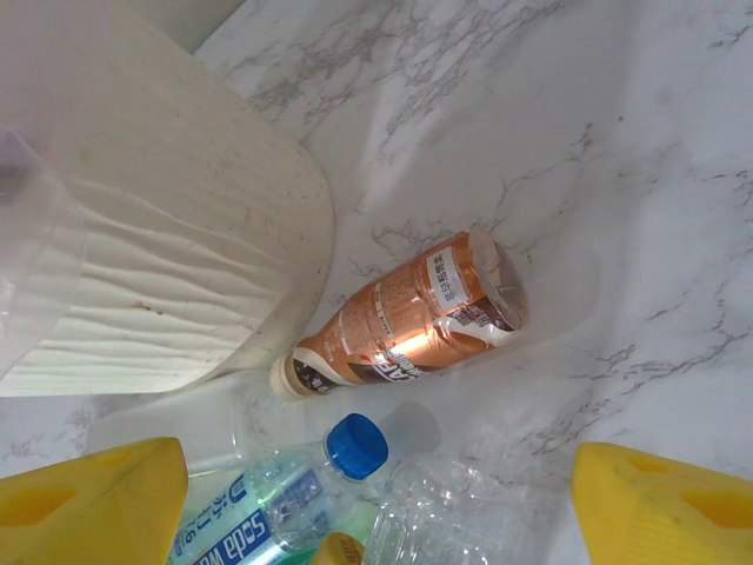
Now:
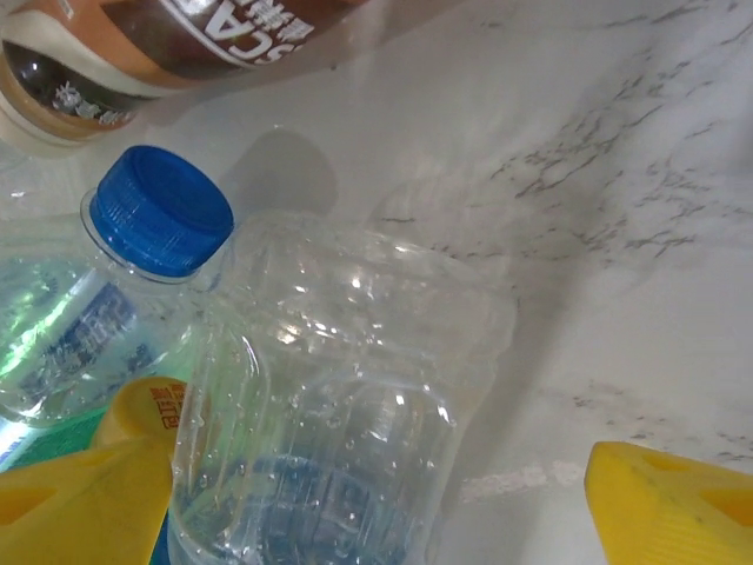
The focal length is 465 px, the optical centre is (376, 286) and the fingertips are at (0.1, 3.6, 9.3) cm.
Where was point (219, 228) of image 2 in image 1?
[382, 458]
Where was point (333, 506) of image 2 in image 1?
out of view
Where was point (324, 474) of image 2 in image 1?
out of view
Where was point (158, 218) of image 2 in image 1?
[356, 451]
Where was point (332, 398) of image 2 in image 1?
[437, 549]
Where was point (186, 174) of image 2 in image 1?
[370, 428]
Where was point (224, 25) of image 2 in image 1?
[388, 367]
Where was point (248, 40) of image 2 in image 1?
[397, 374]
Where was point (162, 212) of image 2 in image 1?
[358, 448]
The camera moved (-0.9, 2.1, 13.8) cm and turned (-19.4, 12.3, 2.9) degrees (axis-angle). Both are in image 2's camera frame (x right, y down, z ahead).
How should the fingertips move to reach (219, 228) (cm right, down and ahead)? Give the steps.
In image 1: (382, 458)
Lens distortion: small
With the camera's turn undone = (382, 458) rotated by (19.4, -12.3, -2.9) degrees = (287, 296)
Parallax in x = 287 - 219 = 68 px
Pixels from centre = 287 - 376 = -89 px
Depth = (focal length * move right - pixels from centre * move ahead) / parallax = (465 * (-0.9) - (-89) * 13.8) / 68 = (-418.5 - (-1228.2)) / 68 = 809.7 / 68 = 11.9 cm
Right of the camera = (x - centre x) * depth / focal length = (219 - 376) * 11.9 / 465 = -4.0 cm
Down from the camera = (y - centre y) * depth / focal length = (228 - 286) * 11.9 / 465 = -1.5 cm
From the fingertips = (right, down, depth) - fingertips = (-4.0, -1.5, 11.9) - (0.1, 3.6, 9.3) = (-4.1, -5.1, 2.6) cm
Between the fingers? no
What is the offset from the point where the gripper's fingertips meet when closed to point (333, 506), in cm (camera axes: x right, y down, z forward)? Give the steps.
In image 1: out of view, so can't triangulate
Depth ≈ 13.6 cm
Right of the camera = (x - centre x) * depth / focal length = (333 - 376) * 13.6 / 465 = -1.3 cm
Down from the camera = (y - centre y) * depth / focal length = (506 - 286) * 13.6 / 465 = 6.4 cm
From the fingertips = (right, down, depth) - fingertips = (-1.3, 6.4, 13.6) - (0.1, 3.6, 9.3) = (-1.4, 2.8, 4.3) cm
Between the fingers? no
